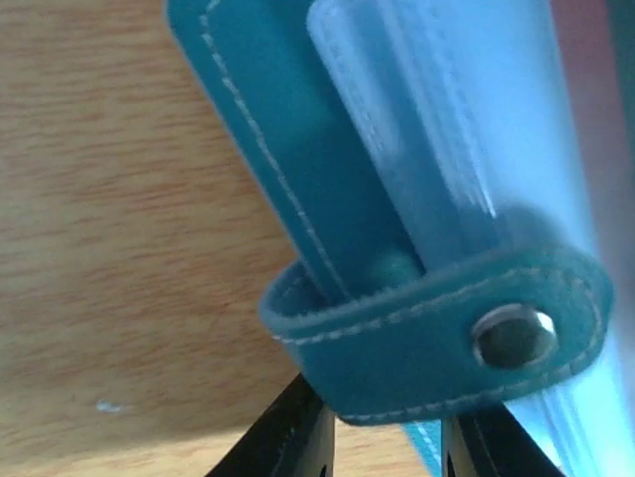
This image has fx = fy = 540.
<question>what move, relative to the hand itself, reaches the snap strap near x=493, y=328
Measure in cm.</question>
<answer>1.2 centimetres right, 3.3 centimetres up, 2.2 centimetres back</answer>
